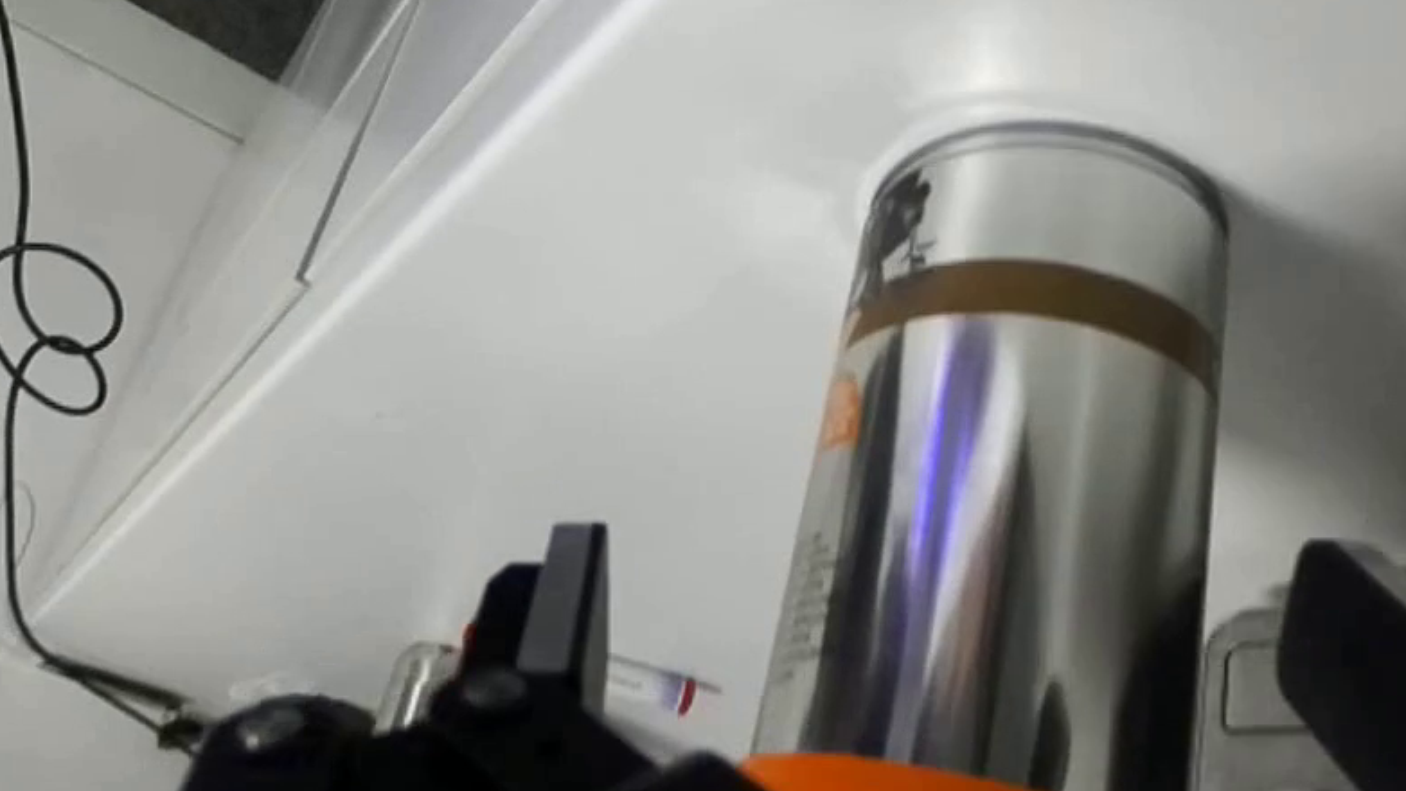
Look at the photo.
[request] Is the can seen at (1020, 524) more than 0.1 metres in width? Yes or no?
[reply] no
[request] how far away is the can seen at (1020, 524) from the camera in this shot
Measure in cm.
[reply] 19.8
